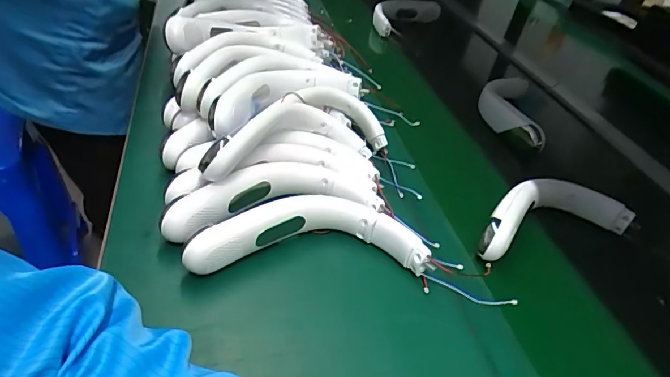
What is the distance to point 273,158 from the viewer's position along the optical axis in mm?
536

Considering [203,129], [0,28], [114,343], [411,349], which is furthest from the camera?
[0,28]

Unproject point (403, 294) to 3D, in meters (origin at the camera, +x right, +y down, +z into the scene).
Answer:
(0.070, 0.109, 0.458)

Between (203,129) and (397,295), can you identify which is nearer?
(397,295)

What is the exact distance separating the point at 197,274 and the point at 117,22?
0.549m

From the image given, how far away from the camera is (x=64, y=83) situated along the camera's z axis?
0.807 m

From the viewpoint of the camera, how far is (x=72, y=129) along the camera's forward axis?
0.876 m

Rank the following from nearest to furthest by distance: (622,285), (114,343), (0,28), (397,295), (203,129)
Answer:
(114,343) < (397,295) < (203,129) < (0,28) < (622,285)

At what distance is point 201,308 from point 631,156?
55.67 inches

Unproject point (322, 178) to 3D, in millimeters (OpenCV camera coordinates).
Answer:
(-15, -12, 534)

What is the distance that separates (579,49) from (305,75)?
1.217 m

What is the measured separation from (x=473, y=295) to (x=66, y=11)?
2.493ft

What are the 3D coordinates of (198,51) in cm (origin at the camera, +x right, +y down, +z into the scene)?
(-18.5, -18.7, 61.0)

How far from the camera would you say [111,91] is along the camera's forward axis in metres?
0.838

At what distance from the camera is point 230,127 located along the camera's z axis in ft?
1.670

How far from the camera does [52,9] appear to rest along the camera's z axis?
0.737 meters

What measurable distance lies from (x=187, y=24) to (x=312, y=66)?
0.593 ft

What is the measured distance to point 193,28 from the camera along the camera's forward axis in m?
0.615

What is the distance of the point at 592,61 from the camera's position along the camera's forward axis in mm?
1307

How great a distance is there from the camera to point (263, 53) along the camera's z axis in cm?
67.6

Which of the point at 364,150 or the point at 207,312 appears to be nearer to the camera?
the point at 207,312

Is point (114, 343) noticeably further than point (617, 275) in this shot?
No

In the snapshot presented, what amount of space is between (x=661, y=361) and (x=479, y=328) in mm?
1247
